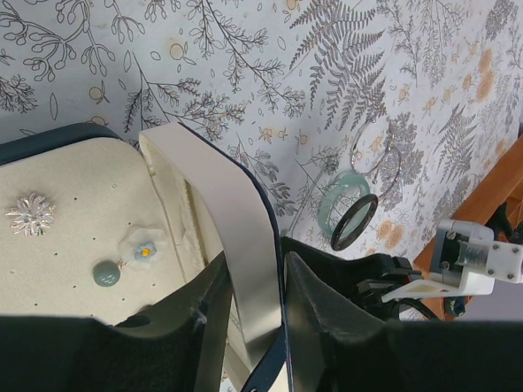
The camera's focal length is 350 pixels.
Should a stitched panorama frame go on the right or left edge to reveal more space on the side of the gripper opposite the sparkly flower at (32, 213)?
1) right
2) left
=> 1)
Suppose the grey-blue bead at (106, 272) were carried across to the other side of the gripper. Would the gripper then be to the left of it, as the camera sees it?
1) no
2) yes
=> 2)
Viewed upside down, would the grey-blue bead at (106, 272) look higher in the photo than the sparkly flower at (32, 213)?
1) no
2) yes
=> 2)
